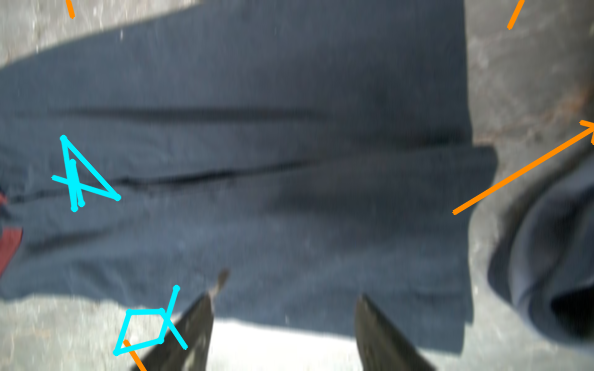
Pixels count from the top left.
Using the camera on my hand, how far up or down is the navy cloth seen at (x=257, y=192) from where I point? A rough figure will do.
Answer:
up by 17 mm
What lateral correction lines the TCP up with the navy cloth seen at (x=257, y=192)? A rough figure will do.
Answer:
left by 19 mm
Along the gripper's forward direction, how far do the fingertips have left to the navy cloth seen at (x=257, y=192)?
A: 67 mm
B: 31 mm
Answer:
A: 67 mm
